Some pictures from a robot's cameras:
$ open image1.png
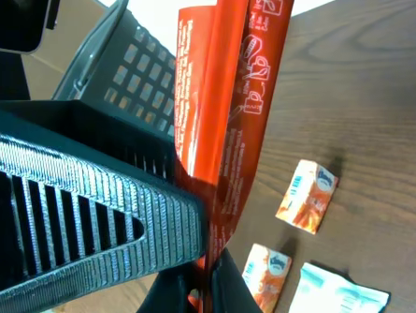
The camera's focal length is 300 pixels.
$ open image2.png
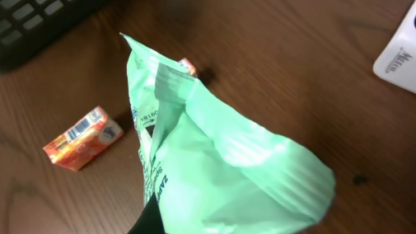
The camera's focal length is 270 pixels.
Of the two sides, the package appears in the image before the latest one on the right.
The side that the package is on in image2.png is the left.
